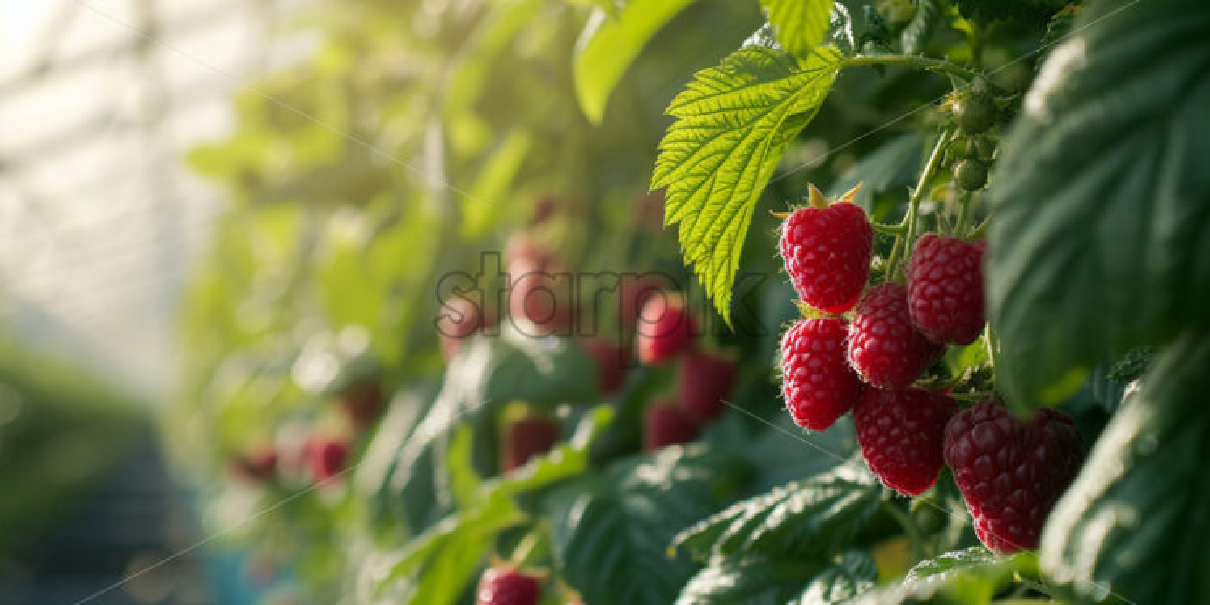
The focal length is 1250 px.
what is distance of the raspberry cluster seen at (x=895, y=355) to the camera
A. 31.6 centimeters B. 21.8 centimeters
B. 21.8 centimeters
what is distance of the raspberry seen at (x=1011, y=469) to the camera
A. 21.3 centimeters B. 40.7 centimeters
A. 21.3 centimeters
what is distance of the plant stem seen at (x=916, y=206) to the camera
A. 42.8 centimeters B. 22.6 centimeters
B. 22.6 centimeters
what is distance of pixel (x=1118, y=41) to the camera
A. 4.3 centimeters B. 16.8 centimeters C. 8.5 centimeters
B. 16.8 centimeters
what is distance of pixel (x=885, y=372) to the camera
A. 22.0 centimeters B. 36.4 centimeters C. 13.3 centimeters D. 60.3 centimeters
A. 22.0 centimeters
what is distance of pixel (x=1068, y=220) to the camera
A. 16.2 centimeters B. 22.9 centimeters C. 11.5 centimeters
A. 16.2 centimeters
